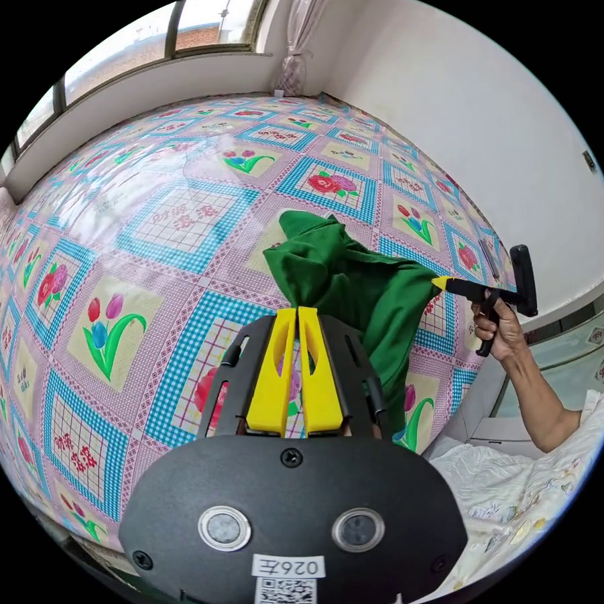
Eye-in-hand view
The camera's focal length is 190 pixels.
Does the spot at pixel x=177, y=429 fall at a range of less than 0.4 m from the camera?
Yes
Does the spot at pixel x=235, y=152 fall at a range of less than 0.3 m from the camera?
No
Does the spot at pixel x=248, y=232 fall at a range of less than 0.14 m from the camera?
No
